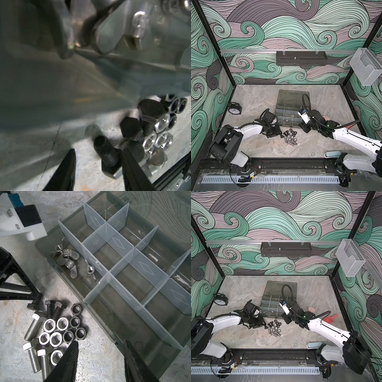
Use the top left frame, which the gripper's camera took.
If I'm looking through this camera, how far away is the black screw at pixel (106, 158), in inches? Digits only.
4
